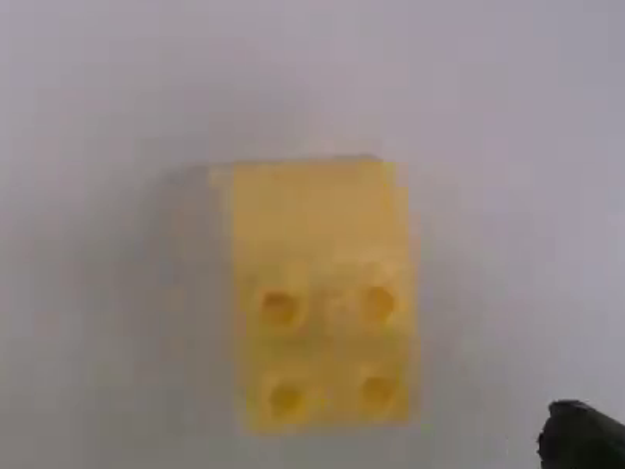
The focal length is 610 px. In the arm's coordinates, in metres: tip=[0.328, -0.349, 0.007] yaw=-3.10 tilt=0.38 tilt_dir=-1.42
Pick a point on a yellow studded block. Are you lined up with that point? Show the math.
Yellow studded block: at (323, 304)
Where the gripper would land: (253, 400)
Error right in the picture ≈ 0.012 m
Error up in the picture ≈ 0.018 m
Picture right, in the arm's axes = (cos(yaw), sin(yaw)) = (cos(-3.10), sin(-3.10)) = (-0.999, -0.042)
Picture up, in the arm's axes = (-sin(yaw), cos(yaw)) = (0.042, -0.999)
Move = error right × picture right + error up × picture up = 0.012 × (-0.999, -0.042) + 0.018 × (0.042, -0.999) = (-0.011, -0.018) m
New position = tip + move = (0.328, -0.349) + (-0.011, -0.018) = (0.317, -0.367) m
Length of the move = √((-0.011)² + (-0.018)²) = 0.021 m
Lined up (within 0.02 m)? 0.021 ≥ 0.02, so no
